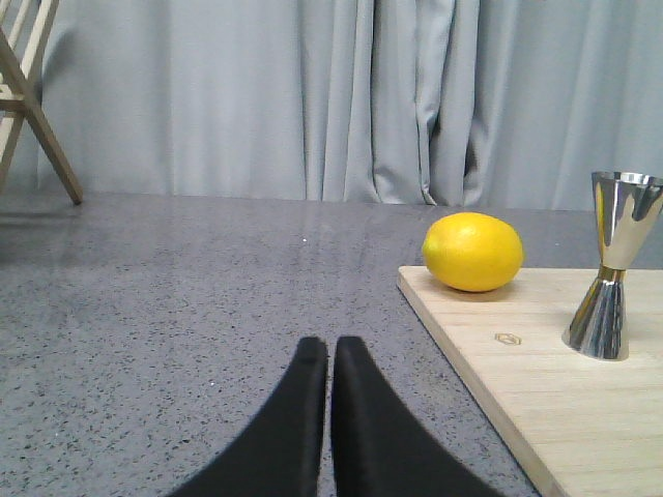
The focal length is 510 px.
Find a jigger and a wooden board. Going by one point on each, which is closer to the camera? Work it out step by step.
Jigger: pixel (627, 197), depth ≈ 30.7 cm
Wooden board: pixel (578, 418), depth ≈ 26.9 cm
Depths: 26.9 < 30.7
Closer: wooden board
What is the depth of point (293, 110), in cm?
74.4
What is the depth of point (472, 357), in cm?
32.1
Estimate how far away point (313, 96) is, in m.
0.756
